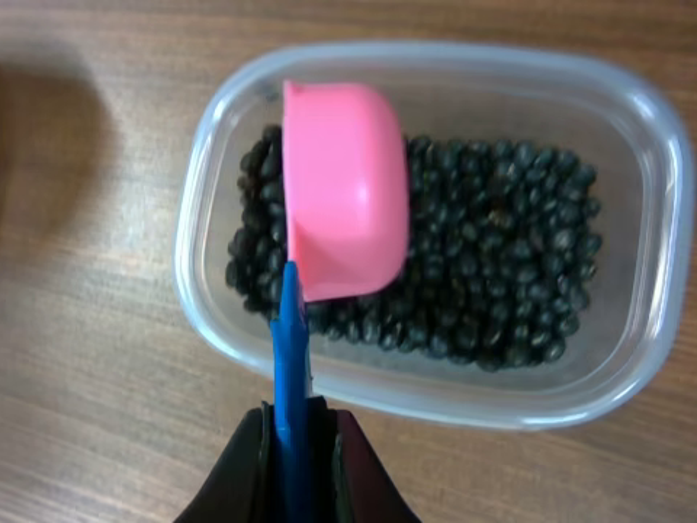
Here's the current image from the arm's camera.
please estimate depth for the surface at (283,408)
It's 0.081 m away.
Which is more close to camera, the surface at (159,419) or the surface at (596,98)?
It looks like the surface at (596,98) is nearer.
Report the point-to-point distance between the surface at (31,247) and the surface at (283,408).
~0.253 m
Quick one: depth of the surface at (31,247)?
That's 0.259 m.
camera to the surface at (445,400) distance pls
Depth: 0.149 m.
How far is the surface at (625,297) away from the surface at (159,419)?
My estimate is 0.214 m.
